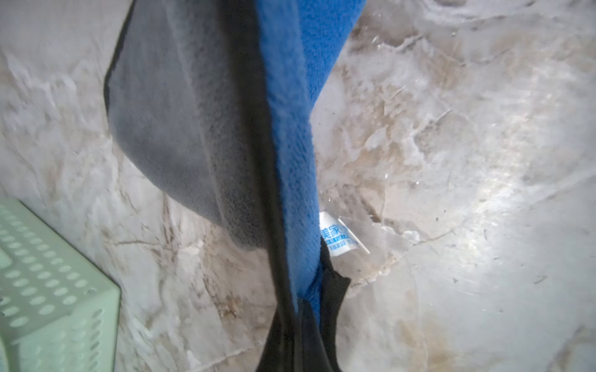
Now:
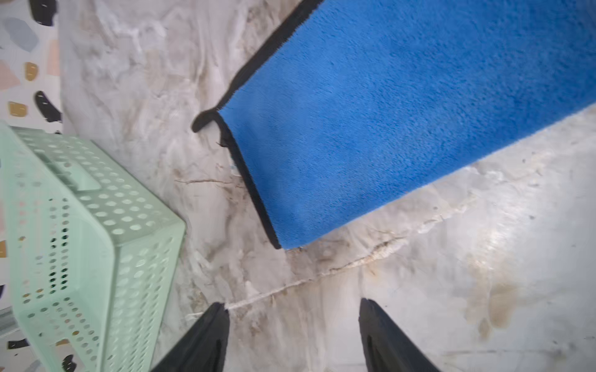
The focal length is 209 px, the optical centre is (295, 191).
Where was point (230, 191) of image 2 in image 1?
[159, 253]
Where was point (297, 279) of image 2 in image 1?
[236, 348]
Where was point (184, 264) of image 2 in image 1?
[125, 332]
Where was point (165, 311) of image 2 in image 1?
out of view
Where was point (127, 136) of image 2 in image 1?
[52, 195]
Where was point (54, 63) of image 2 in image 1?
out of view
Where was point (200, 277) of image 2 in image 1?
[142, 346]
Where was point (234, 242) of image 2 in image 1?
[170, 308]
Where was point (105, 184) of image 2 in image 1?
[20, 257]
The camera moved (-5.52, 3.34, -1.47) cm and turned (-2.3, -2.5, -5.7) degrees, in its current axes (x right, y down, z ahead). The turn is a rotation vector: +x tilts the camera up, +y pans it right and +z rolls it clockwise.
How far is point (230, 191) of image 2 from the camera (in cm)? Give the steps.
Match in image 1: (159, 253)
Lens distortion: small
With the camera's turn undone = (159, 253) rotated by (2.3, 2.5, 5.7) degrees = (168, 230)
Disparity in x = 168 - 230 = -62 px
Pixels from centre = 168 - 295 = -127 px
Depth = (focal length · move right - pixels from centre · move ahead) / disparity = (209 · (-5.52) - (-127) · (-1.47)) / (-62) = (-1153.68 - 186.69) / (-62) = -1340.37 / (-62) = 21.6 cm
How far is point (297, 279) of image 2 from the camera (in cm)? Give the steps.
Match in image 1: (236, 348)
Lens distortion: small, but non-square pixels can throw off triangulation
Depth by eye ≈ 19.5 cm
